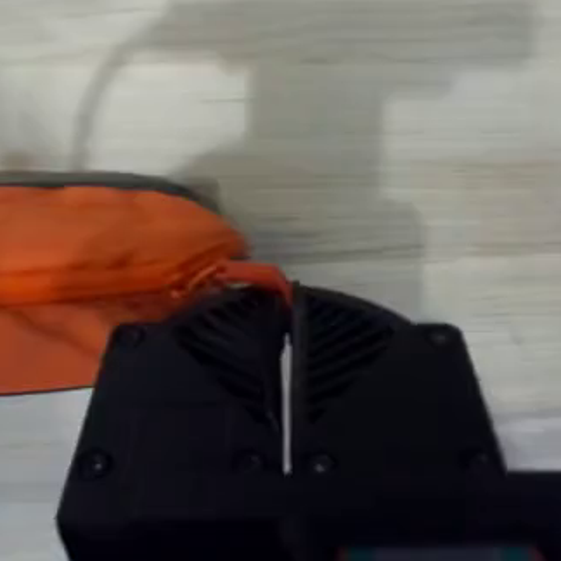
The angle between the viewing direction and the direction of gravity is 17°.
